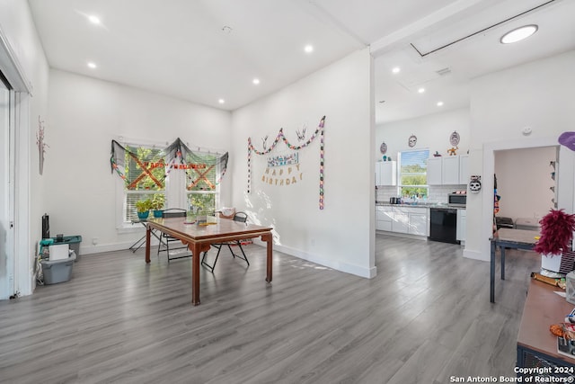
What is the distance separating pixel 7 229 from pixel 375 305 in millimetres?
4141

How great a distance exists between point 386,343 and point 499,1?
3.43m

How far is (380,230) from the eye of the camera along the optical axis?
718 cm

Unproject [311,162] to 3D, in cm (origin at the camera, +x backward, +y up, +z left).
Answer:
(-450, 53, -43)

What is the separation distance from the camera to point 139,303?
2.74 m

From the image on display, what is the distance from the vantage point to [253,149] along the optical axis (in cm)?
586

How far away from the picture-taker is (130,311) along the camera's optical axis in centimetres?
256

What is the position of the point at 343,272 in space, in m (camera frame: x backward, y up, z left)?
(-3.82, -1.23, -0.85)

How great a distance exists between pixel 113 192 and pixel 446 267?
6.23 meters

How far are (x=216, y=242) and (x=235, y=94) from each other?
3.81m

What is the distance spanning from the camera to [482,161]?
14.9 feet

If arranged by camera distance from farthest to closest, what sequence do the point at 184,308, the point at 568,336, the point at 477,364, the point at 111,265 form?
1. the point at 111,265
2. the point at 184,308
3. the point at 477,364
4. the point at 568,336

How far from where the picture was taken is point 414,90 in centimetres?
511

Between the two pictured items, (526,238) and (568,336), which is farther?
(526,238)

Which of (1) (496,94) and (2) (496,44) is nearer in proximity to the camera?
(2) (496,44)

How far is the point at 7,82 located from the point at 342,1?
3664 millimetres

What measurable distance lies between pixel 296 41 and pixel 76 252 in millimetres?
4899

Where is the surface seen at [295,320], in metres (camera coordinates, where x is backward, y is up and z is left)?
(-2.42, -1.23, -0.07)

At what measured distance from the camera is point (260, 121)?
5688mm

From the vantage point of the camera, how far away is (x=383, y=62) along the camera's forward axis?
4008mm

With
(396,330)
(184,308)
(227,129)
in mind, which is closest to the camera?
(396,330)

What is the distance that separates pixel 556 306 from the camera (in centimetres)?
152

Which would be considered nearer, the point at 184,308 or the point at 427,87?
the point at 184,308
